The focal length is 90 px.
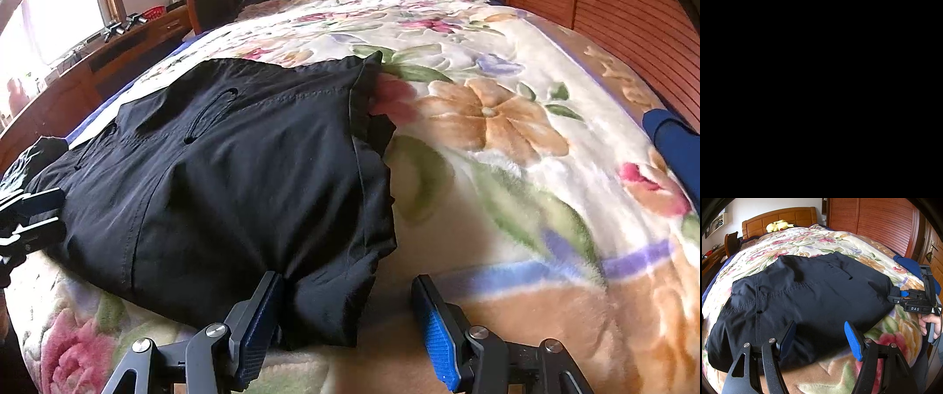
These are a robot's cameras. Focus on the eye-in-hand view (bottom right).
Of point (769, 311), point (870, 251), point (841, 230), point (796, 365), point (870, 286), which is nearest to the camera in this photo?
point (796, 365)

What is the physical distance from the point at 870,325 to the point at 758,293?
23.0 cm

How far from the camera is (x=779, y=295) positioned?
165 millimetres

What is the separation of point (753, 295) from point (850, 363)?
0.220 meters

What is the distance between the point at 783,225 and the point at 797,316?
1.574 meters

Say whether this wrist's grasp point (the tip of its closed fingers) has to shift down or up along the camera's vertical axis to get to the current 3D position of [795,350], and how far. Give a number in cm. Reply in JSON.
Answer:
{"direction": "down", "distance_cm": 3.1}

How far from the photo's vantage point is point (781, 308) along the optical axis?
145mm

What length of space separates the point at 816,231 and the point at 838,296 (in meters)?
1.103

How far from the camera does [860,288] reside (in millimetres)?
181

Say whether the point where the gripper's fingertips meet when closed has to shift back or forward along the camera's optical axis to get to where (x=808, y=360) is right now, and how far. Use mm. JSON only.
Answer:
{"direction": "back", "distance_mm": 26}

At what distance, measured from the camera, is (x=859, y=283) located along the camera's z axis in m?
0.190

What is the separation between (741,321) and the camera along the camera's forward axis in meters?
0.115

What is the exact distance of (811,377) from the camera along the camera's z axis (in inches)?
3.68

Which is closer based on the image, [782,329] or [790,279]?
[782,329]

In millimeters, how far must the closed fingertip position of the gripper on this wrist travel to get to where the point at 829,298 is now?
53

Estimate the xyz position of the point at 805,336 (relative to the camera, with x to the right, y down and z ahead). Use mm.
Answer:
(-20, 50, 119)

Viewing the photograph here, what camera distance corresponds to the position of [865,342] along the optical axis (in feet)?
0.231

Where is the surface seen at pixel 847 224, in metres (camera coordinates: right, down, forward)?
(0.350, -0.958, 0.864)

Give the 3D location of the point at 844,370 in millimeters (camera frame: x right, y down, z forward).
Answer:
(34, 100, 100)

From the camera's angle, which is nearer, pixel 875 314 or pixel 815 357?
pixel 815 357

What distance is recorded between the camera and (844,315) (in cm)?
14.3

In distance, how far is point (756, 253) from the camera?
0.497 metres

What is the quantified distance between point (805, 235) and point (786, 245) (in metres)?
0.350

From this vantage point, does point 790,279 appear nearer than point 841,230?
Yes

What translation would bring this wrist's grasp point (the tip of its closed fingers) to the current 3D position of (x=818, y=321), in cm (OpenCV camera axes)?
(-0.2, -0.4, 0.4)

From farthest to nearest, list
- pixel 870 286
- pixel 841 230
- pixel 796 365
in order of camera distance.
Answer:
1. pixel 841 230
2. pixel 870 286
3. pixel 796 365

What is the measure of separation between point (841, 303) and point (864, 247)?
0.537 m
